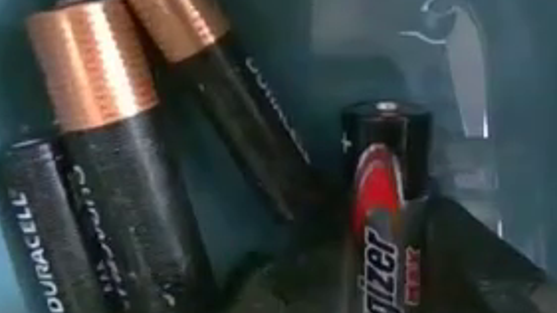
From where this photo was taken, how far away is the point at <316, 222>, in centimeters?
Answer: around 9.3 centimeters
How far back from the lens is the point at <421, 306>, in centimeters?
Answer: around 8.3 centimeters
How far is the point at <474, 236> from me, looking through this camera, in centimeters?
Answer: around 8.6 centimeters
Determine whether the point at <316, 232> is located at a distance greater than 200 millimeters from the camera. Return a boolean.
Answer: false
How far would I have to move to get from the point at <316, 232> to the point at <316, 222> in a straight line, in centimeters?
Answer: around 0.3 centimeters
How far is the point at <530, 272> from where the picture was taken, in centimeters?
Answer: around 7.6 centimeters
